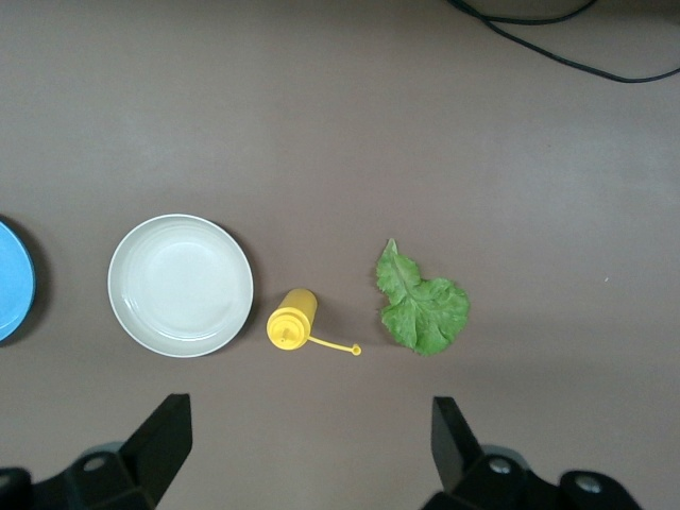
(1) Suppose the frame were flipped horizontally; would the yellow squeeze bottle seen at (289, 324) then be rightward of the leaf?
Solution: Yes.
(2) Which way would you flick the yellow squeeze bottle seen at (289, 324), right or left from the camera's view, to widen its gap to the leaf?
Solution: Left.
